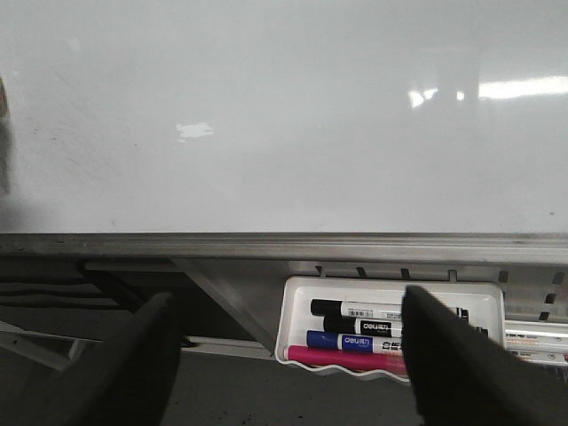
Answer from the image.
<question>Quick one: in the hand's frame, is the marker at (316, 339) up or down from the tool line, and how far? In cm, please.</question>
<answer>19.9 down</answer>
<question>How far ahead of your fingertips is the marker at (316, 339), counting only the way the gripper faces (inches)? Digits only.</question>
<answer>9.7</answer>
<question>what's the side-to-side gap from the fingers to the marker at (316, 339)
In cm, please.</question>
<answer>3.1 to the right</answer>
